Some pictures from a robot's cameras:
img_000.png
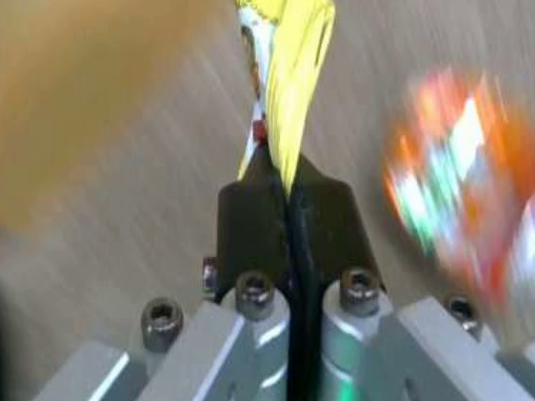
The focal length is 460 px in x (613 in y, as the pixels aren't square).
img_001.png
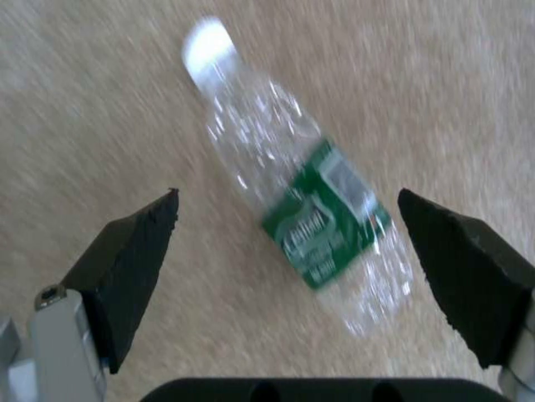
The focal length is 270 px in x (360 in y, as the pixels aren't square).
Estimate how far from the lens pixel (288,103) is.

231 mm.

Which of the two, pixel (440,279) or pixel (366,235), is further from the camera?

Pixel (366,235).

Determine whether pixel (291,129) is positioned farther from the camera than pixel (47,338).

Yep.

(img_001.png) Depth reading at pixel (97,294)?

68 mm.

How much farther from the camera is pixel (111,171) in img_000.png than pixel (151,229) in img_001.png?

334 mm.

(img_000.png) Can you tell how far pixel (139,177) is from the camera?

421 mm.

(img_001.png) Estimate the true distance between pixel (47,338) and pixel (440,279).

119 mm.

